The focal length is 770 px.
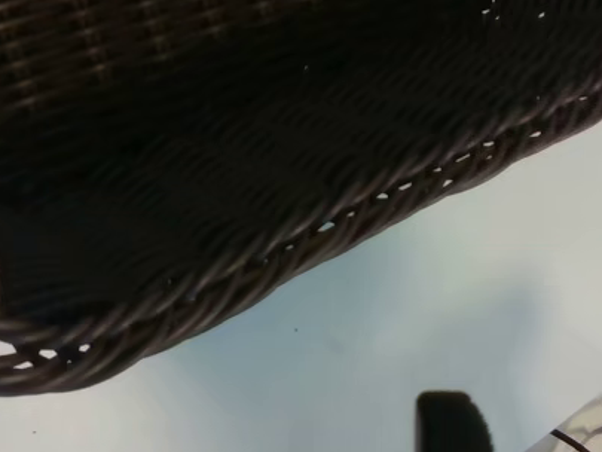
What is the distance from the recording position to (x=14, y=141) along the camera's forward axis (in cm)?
19.0

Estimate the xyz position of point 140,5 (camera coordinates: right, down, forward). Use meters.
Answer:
(-0.043, -0.059, 0.201)

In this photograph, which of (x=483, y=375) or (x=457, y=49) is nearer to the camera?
(x=457, y=49)

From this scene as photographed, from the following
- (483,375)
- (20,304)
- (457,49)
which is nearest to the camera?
(20,304)

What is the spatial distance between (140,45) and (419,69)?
80 mm

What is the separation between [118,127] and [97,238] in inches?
1.63

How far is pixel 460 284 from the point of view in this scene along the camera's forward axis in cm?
29.7

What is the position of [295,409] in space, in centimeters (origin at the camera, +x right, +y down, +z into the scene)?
(-0.2, 6.2, 26.5)

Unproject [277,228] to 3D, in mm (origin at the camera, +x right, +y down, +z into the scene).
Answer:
(-5, 0, 163)

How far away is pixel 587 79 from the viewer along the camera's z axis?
19.4cm

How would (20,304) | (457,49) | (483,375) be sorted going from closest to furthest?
(20,304) → (457,49) → (483,375)

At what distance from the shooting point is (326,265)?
259 millimetres

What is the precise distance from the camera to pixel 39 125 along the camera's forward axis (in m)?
0.193

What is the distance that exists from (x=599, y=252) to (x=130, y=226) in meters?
0.237

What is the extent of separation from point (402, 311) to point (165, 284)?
0.145m

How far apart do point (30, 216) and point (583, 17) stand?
0.165m

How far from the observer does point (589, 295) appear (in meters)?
0.344

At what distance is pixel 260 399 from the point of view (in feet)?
0.838

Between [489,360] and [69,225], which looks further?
[489,360]

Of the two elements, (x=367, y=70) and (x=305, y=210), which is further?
(x=367, y=70)

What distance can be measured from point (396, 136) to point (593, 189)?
17.5 cm

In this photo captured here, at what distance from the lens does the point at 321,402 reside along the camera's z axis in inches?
10.64

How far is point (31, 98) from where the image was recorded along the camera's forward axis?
19.1 cm
